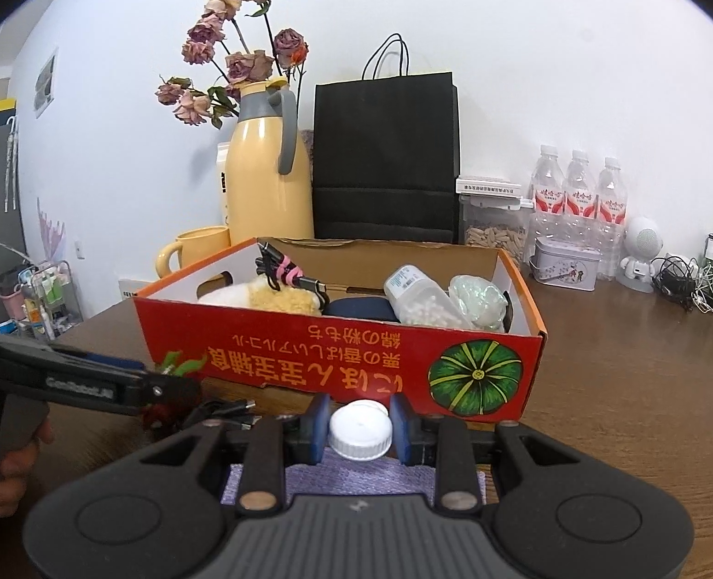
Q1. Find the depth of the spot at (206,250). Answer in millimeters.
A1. 510

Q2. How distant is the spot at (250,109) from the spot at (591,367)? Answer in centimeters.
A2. 55.7

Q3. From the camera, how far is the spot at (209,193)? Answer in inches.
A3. 33.0

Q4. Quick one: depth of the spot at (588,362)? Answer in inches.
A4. 10.6

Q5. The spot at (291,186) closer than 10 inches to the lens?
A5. No.

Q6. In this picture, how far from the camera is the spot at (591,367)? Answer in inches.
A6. 10.3

